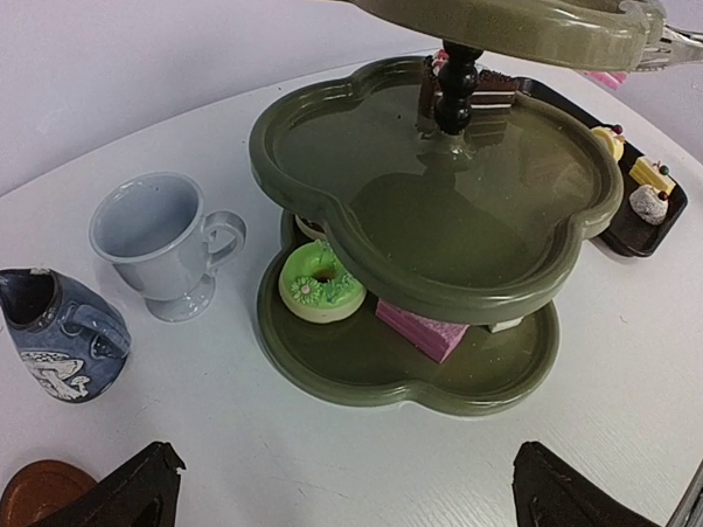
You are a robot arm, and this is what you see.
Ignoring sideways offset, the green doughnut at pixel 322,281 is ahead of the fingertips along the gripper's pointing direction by 21.7 cm.
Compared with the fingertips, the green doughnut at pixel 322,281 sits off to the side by 2.0 cm to the left.
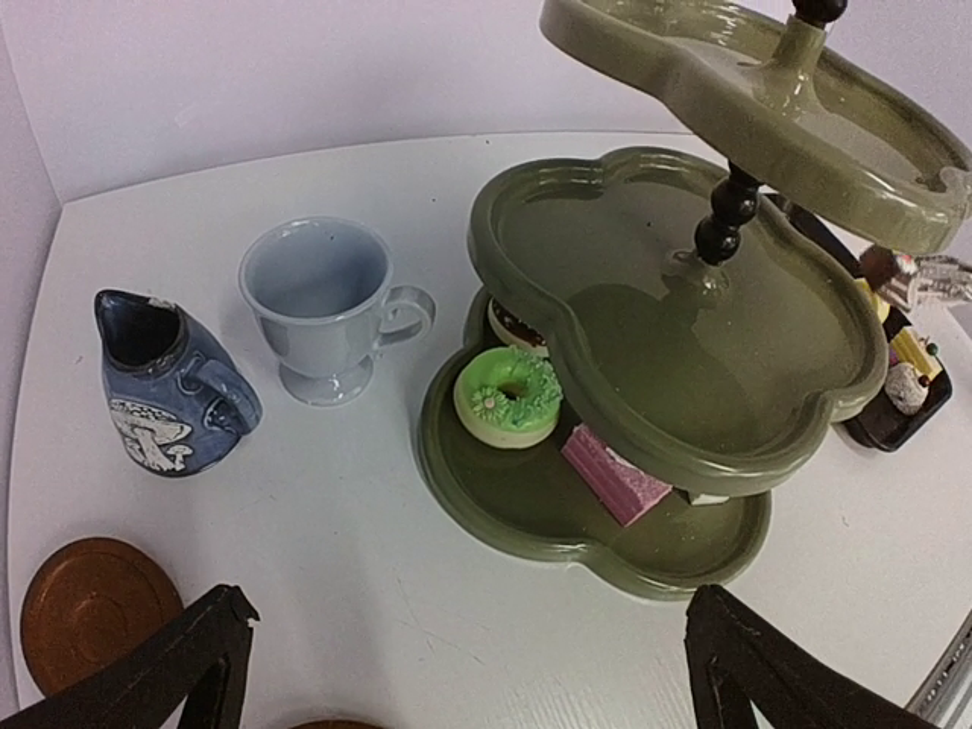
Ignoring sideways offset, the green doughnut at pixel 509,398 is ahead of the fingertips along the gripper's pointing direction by 22.1 cm.
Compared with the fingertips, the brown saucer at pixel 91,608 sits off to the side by 21.2 cm to the left.
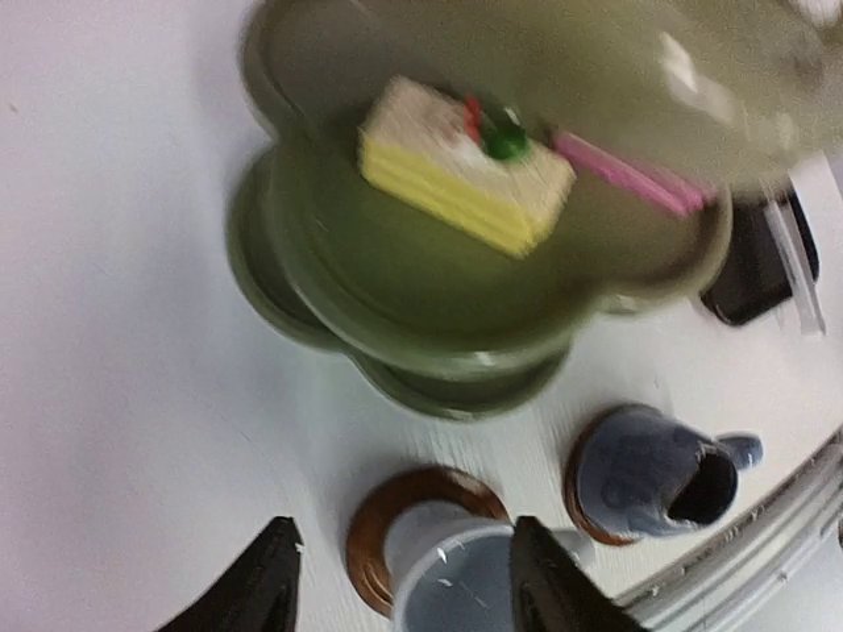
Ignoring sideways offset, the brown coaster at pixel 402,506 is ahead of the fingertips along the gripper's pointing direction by 12.2 cm.
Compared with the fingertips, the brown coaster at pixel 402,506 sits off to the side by 0.4 cm to the left.
